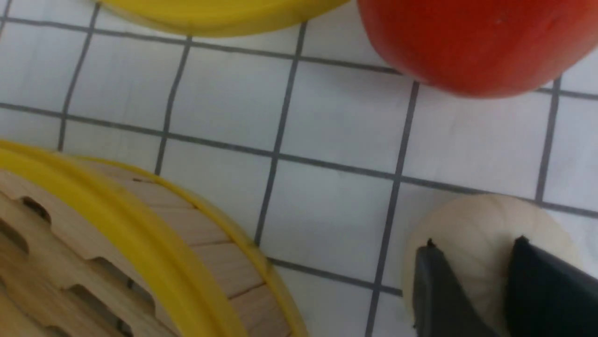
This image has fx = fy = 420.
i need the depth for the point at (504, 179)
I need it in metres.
0.180m
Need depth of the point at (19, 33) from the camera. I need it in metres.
0.242m
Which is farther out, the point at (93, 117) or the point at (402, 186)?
the point at (93, 117)
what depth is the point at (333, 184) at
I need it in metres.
0.195m
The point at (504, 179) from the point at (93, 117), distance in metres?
0.200m
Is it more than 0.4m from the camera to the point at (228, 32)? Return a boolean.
false
